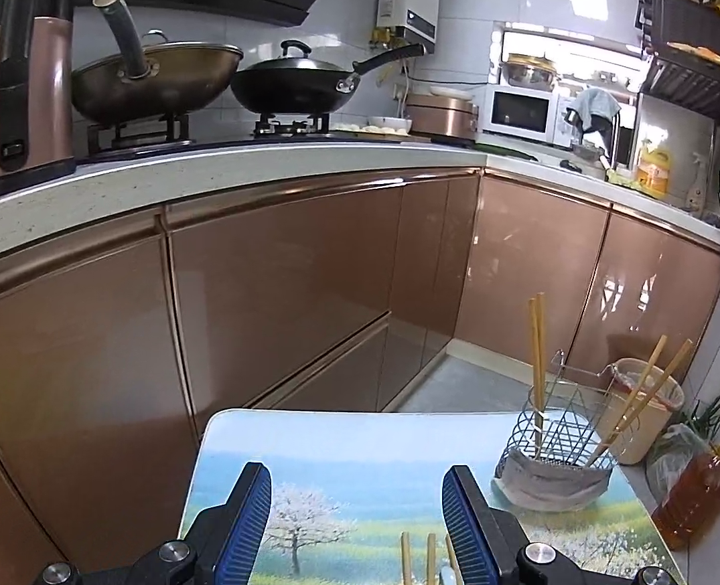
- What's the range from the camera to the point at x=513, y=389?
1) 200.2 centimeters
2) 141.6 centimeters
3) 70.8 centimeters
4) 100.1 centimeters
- 2) 141.6 centimeters
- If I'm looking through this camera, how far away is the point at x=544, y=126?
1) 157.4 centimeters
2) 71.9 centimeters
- 1) 157.4 centimeters
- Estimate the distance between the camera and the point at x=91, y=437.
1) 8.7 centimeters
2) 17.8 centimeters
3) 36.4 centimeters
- 3) 36.4 centimeters
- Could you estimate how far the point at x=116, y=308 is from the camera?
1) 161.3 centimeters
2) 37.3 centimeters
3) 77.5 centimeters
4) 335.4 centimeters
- 2) 37.3 centimeters
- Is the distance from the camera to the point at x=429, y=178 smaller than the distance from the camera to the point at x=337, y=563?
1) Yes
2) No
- 2) No
